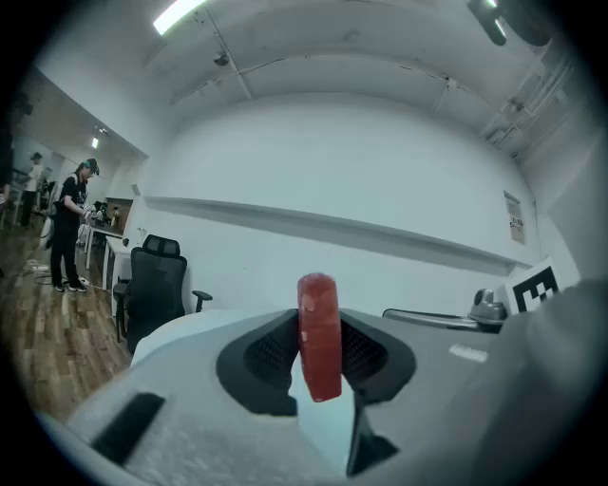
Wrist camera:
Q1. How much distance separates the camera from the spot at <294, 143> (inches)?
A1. 43.6 in

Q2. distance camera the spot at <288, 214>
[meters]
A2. 1.101 m

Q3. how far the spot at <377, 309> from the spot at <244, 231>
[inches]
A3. 49.1 in

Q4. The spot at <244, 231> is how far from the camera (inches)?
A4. 47.1 in

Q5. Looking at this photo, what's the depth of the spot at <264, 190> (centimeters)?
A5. 105.6 cm

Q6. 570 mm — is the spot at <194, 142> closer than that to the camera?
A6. no

